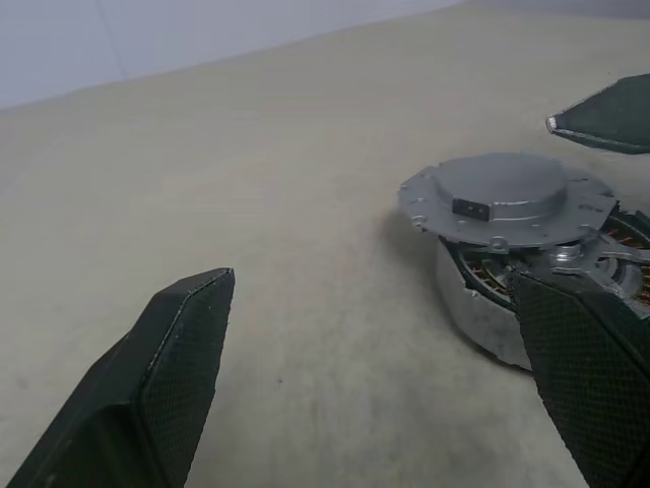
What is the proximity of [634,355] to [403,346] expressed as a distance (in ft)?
0.343

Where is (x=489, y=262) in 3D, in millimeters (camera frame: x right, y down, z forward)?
(62, 6, 152)

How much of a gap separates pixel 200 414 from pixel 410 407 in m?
0.087

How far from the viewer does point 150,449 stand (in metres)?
0.061

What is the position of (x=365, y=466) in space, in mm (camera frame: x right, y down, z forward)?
(13, 69, 126)

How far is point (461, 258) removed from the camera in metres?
0.155

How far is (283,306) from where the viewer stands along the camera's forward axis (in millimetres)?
183

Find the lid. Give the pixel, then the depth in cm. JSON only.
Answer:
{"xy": [505, 196], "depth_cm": 15.9}

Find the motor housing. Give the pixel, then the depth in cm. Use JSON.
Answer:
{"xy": [486, 306], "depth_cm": 14.1}

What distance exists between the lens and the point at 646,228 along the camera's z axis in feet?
0.519

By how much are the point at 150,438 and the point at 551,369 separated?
7.6cm

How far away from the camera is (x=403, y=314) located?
0.173 metres

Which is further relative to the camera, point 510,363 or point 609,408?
point 510,363

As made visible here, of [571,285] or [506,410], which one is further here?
[506,410]

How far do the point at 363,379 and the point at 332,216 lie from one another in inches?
4.31

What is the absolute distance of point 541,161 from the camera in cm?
17.9

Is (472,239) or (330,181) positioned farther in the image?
(330,181)

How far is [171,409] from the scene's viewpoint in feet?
0.215

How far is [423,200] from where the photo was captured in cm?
18.1
